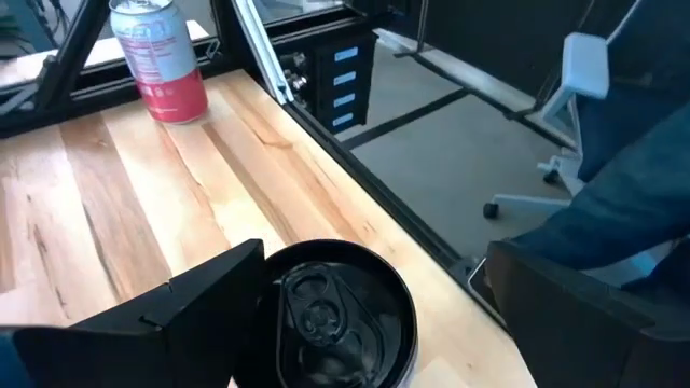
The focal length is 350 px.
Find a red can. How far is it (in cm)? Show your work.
Location: (147, 21)
Endpoints: (130, 68), (191, 44)
Size in pixels = √((191 − 130)² + (68 − 44)²) = 66 px
Actual size ≈ 6.4 cm
Depth = focal length × actual size / size in pixels = 350 × 6.4 / 66 = 33.9 cm
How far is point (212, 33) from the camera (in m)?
0.45
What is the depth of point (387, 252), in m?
0.30
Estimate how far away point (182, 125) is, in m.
0.40
